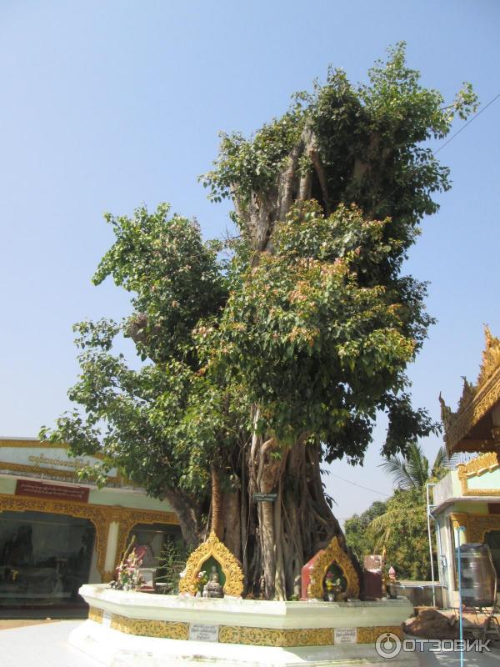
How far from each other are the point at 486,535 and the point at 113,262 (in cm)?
1158

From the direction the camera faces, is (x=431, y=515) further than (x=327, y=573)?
Yes

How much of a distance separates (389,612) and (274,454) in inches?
94.7

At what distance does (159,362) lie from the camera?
9.86 metres

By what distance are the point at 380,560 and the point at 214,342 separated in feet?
14.1

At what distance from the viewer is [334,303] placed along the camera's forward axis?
6188mm

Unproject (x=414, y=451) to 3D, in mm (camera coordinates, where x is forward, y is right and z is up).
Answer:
(23156, 6893, -4938)

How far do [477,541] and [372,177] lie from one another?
9.97 m

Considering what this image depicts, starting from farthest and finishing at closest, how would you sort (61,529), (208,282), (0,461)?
(61,529)
(0,461)
(208,282)

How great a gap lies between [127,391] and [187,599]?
3.74m

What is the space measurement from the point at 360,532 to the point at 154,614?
29469 millimetres

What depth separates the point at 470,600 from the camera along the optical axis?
8766 mm

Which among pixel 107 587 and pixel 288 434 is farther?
pixel 107 587

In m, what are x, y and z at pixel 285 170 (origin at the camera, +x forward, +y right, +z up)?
(9.32, 0.60, 2.75)

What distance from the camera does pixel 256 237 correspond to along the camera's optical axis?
9.74 m

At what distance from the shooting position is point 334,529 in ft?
27.4

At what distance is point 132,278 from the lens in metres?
10.3

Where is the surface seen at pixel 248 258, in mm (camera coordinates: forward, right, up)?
(9203, -21, 1241)

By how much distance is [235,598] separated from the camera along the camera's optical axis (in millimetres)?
6730

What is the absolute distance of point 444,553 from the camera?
16.4 meters

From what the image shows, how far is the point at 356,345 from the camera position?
5957mm

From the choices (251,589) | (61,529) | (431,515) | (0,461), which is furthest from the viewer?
(431,515)

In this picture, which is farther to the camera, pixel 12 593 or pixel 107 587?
pixel 12 593
